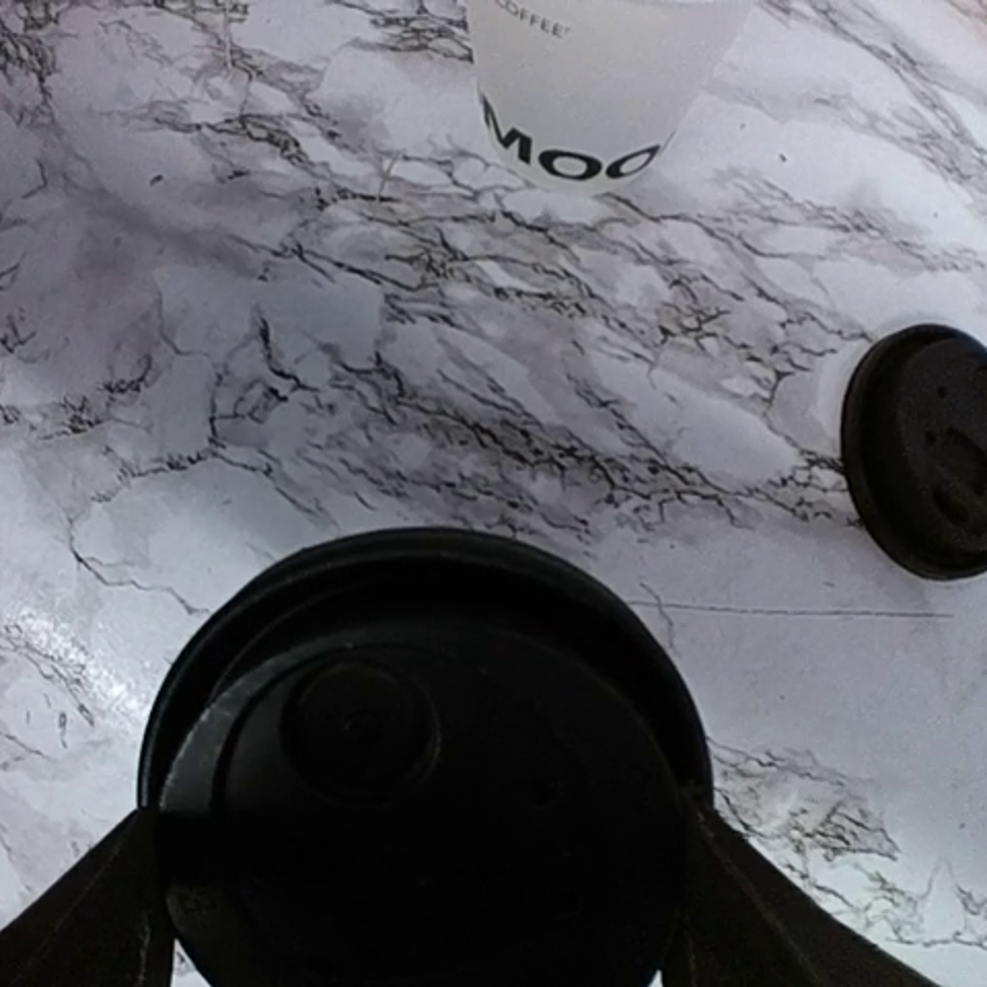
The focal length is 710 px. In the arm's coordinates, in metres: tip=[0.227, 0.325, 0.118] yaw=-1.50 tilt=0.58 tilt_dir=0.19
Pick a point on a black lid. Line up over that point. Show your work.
Black lid: at (940, 422)
Spot straight below the gripper: (416, 847)
Error right in the picture ≈ 0.164 m
Error up in the picture ≈ 0.082 m
Picture right, in the arm's axes = (cos(yaw), sin(yaw)) = (cos(-1.50), sin(-1.50)) = (0.071, -0.997)
Picture up, in the arm's axes = (-sin(yaw), cos(yaw)) = (0.997, 0.071)
Move = error right · picture right + error up · picture up = 0.164 · (0.071, -0.997) + 0.082 · (0.997, 0.071) = (0.093, -0.158) m
Target = tip + move = (0.227, 0.325) + (0.093, -0.158) = (0.320, 0.167) m
Length of the move = √(0.093² + (-0.158)²) = 0.183 m
Lined up already (within 0.02 m)? 0.183 ≥ 0.02, so no
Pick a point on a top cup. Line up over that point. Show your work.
Top cup: at (593, 83)
Spot straight below the gripper: (416, 847)
Error right in the picture ≈ 0.042 m
Error up in the picture ≈ 0.156 m
Picture right, in the arm's axes = (cos(yaw), sin(yaw)) = (cos(-1.50), sin(-1.50)) = (0.071, -0.997)
Picture up, in the arm's axes = (-sin(yaw), cos(yaw)) = (0.997, 0.071)
Move = error right · picture right + error up · picture up = 0.042 · (0.071, -0.997) + 0.156 · (0.997, 0.071) = (0.159, -0.031) m
Target = tip + move = (0.227, 0.325) + (0.159, -0.031) = (0.386, 0.294) m
Length of the move = √(0.159² + (-0.031)²) = 0.162 m
Lined up already (within 0.02 m)? 0.162 ≥ 0.02, so no
